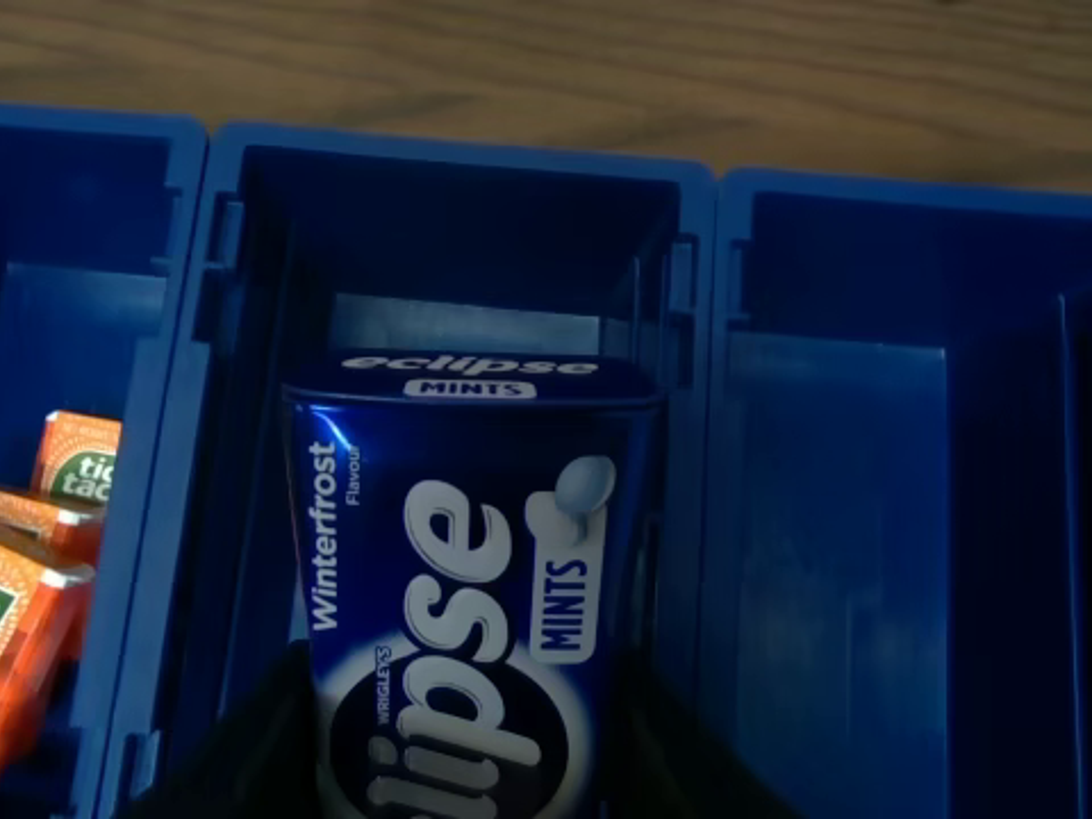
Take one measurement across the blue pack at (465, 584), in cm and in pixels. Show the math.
True size: about 3.2 cm
Edges: (301, 584), (629, 584)
Apparent size = 629 - 301 = 328 px
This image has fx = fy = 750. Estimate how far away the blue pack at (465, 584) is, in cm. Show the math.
Distance = focal length * true size / apparent size = 750 * 3.2 / 328 = 7.3 cm
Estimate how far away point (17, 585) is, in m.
0.16
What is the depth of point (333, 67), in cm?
23.9
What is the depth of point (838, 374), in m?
0.22
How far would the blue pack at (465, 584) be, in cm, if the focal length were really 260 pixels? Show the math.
Distance = focal length * true size / apparent size = 260 * 3.2 / 328 = 2.5 cm
